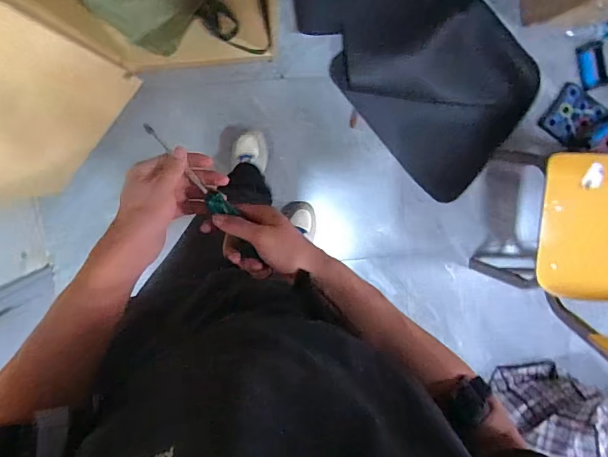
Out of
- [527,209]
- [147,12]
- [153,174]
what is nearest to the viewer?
[153,174]

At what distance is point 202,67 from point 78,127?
1.262 feet

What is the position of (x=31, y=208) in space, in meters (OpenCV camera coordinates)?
(-0.806, -0.059, 1.304)

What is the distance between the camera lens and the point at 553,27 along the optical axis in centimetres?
126.8

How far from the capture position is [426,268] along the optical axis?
1.404m

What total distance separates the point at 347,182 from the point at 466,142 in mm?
379

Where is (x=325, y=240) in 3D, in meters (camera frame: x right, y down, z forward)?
(0.071, 0.039, 1.420)

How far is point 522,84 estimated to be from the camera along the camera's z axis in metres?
1.262

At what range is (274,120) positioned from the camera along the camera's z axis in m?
1.331

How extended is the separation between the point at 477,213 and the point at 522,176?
17.4 centimetres

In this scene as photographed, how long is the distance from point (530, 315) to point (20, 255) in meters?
1.610

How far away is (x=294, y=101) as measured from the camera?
4.333 ft

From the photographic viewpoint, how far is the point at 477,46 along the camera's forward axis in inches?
50.49

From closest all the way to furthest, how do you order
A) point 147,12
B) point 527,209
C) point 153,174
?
point 153,174
point 147,12
point 527,209

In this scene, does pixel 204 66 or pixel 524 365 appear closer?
pixel 204 66

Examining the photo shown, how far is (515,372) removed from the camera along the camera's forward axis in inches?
57.14

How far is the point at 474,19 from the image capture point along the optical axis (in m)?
1.248

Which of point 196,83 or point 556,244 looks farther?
point 556,244

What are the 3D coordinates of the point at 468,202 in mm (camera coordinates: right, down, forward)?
(512, -82, 1338)

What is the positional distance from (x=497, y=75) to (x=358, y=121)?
1.448 feet

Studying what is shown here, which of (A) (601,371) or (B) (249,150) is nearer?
(B) (249,150)

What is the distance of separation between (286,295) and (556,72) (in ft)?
4.309

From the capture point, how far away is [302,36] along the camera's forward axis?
1.278 m
